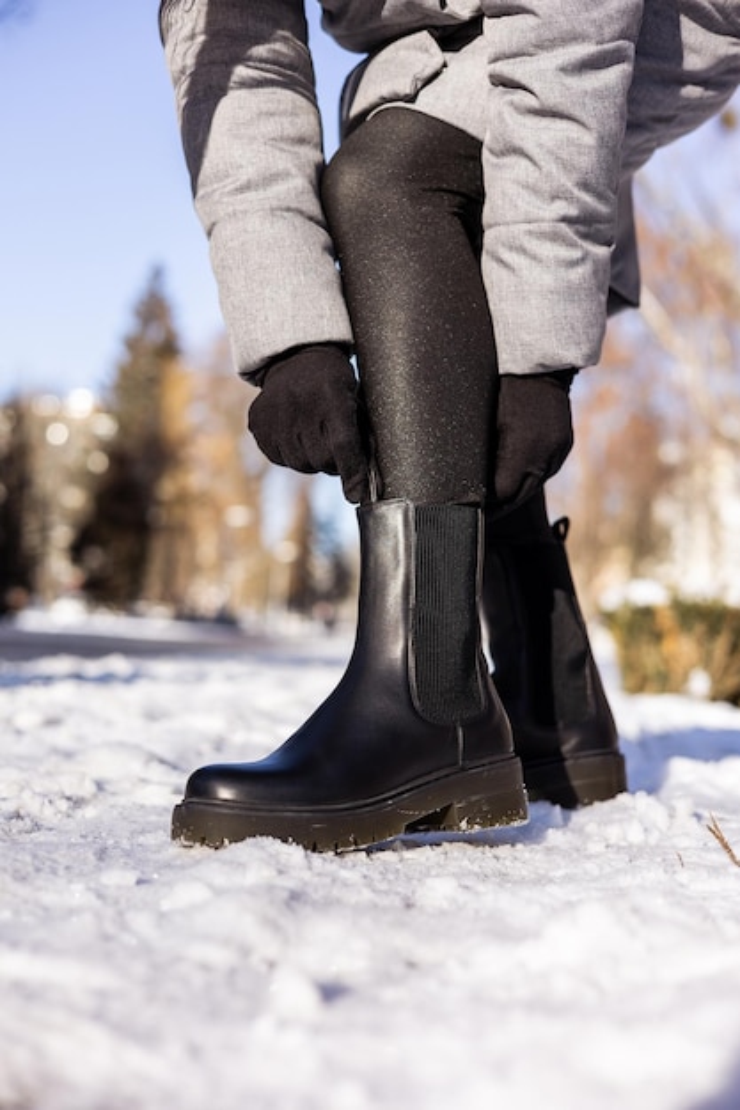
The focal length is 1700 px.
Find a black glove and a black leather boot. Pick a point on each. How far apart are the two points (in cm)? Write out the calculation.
Black glove: pixel (313, 417), depth ≈ 138.1 cm
Black leather boot: pixel (385, 710), depth ≈ 135.9 cm
Difference in the image plane ≈ 24.3 cm
Depth difference = 138.1 − 135.9 = 2.2 cm
Straight-line distance = √(difference in the image plane² + depth difference²) = √(24.3² + 2.2²) = 24.4 cm
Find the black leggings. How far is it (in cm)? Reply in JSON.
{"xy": [416, 300], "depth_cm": 141.7}
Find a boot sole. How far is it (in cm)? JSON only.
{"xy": [368, 818], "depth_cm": 132.2}
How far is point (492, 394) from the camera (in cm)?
143.8
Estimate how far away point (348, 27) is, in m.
1.561
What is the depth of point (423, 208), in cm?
145.0
